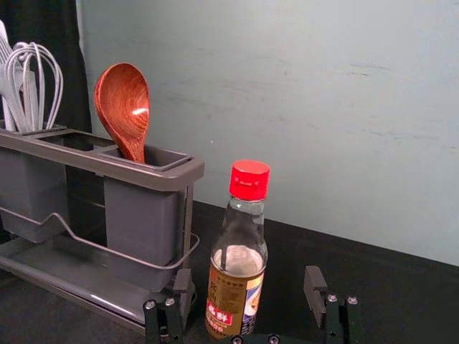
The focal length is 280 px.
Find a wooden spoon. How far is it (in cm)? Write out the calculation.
Position in the image: (122, 87)
Endpoints: (121, 63), (121, 151)
Span in the image = 151 - 63 = 88 px
True span: about 7.4 cm
Distance = focal length * true span / span in the image = 280 * 7.4 / 88 = 23.5 cm
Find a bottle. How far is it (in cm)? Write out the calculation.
Position in the image: (239, 252)
Endpoints: (214, 247), (266, 252)
Span in the image = sqrt((266 - 214)^2 + (252 - 247)^2) = 52 px
True span: about 4.4 cm
Distance = focal length * true span / span in the image = 280 * 4.4 / 52 = 23.7 cm
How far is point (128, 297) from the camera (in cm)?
28.9
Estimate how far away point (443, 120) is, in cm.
63.0
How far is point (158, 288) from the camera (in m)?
0.252
